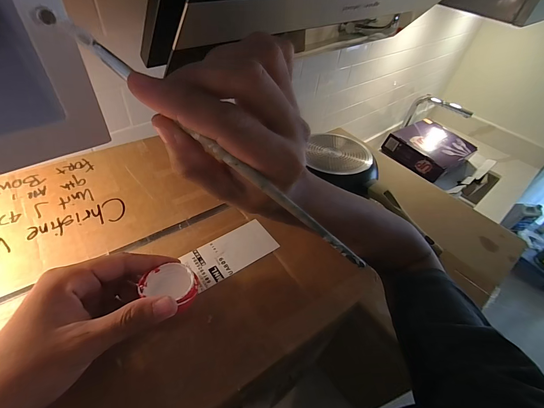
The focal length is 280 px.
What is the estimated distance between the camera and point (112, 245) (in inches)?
12.28

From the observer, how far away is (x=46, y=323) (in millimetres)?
184

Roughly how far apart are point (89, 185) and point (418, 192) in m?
0.73

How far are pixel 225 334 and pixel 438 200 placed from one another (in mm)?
648

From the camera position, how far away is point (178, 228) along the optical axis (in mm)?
339

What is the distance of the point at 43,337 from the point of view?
0.18 meters

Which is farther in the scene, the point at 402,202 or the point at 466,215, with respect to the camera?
the point at 402,202

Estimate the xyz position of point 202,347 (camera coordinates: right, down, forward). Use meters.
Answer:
(-0.061, 0.125, 0.244)

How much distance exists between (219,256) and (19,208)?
0.800 feet

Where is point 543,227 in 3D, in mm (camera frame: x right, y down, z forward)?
(1922, 164, 1994)

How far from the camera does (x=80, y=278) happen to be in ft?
0.68

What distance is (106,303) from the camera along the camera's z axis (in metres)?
0.25

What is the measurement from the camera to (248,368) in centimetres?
23.7

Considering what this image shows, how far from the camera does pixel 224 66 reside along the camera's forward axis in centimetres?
14.1

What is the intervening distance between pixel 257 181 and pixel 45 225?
0.974 feet

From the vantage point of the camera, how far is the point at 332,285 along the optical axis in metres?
0.29

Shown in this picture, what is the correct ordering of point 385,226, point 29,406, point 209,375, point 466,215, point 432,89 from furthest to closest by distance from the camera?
point 432,89 > point 466,215 > point 385,226 > point 209,375 > point 29,406

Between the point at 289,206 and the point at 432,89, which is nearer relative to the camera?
the point at 289,206

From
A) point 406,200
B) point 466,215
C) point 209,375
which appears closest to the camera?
point 209,375

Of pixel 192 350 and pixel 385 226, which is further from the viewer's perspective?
pixel 385 226

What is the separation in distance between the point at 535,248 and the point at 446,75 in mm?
1330

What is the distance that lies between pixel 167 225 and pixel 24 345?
0.18m

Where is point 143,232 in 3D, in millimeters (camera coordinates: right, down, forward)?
(-150, 33, 329)
